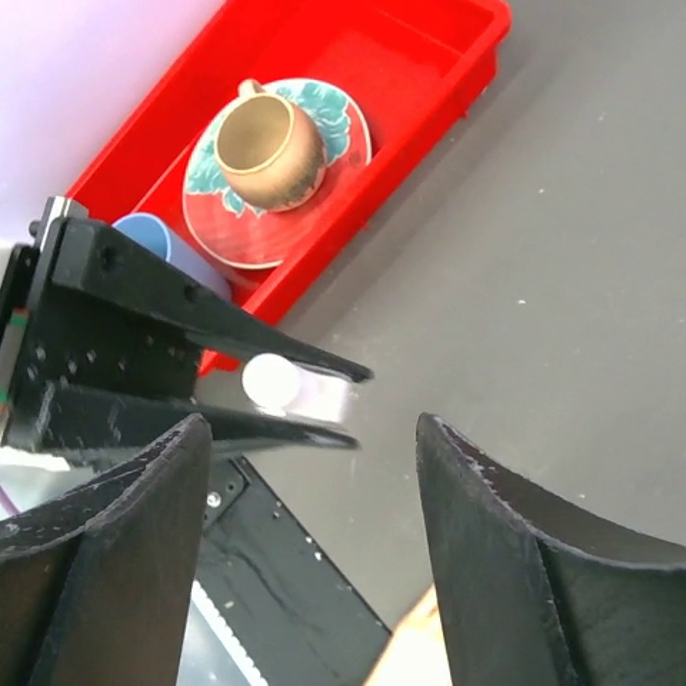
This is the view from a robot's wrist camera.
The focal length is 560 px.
Q: To slide the blue cup seen at (143, 227) away from the centre of the photo, which side of it should I push, left or right?
A: Right.
Q: If motion from the blue cup seen at (143, 227)'s position to the brown cup seen at (292, 160)'s position continued one more equal step, would it end up to the right or left of the brown cup seen at (292, 160)?
A: Right.
